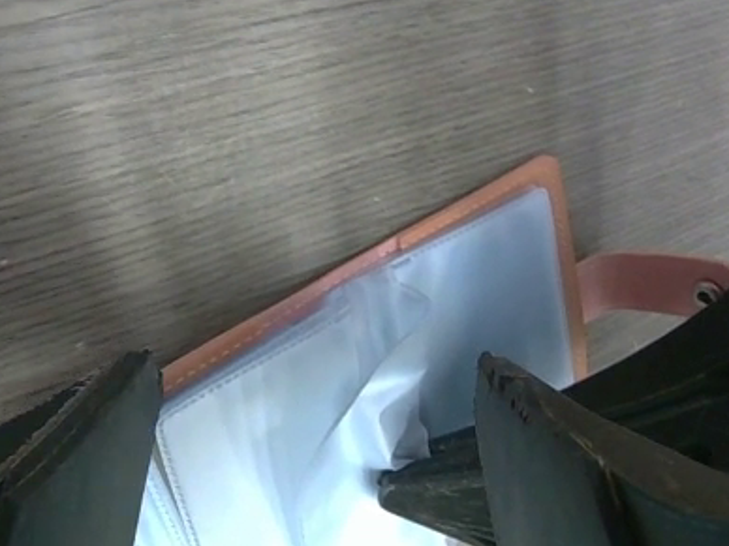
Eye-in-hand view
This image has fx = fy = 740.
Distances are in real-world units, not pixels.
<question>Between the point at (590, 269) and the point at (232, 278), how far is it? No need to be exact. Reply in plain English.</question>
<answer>The distance of the point at (232, 278) from the point at (590, 269) is about 5in.</answer>
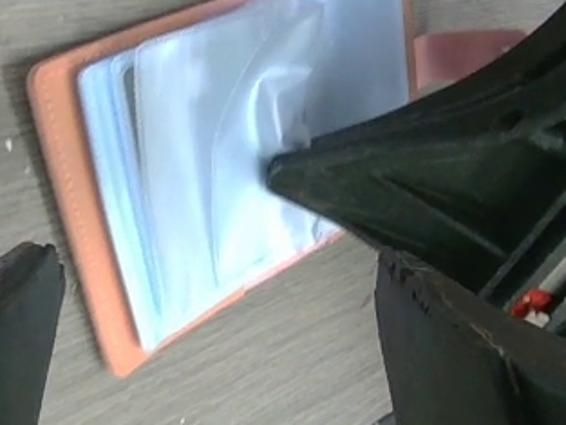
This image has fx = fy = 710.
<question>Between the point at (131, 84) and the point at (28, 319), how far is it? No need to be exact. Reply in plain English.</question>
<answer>The distance of the point at (28, 319) from the point at (131, 84) is about 4in.</answer>
